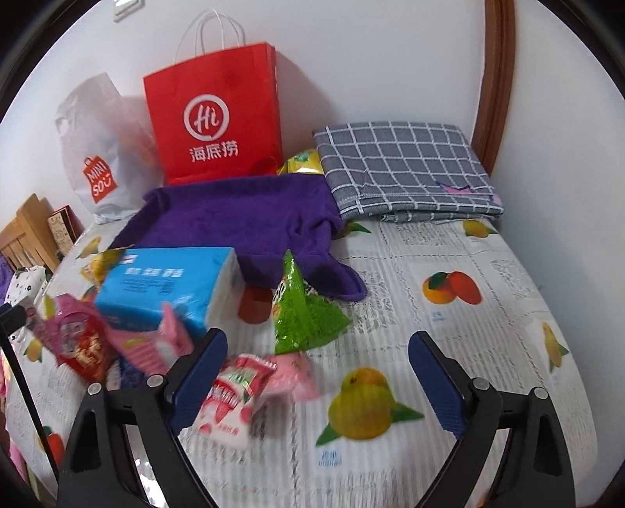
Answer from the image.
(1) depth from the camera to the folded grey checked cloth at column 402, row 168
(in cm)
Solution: I'd estimate 38.3 cm.
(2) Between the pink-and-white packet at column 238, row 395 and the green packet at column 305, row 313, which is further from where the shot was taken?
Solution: The green packet is the farther one.
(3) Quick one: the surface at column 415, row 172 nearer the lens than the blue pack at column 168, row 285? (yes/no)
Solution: no
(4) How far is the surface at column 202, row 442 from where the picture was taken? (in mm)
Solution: 136 mm from the camera.
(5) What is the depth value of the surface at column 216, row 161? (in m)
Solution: Roughly 0.372 m from the viewpoint.
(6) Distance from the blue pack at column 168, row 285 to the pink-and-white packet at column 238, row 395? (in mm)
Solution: ~111 mm
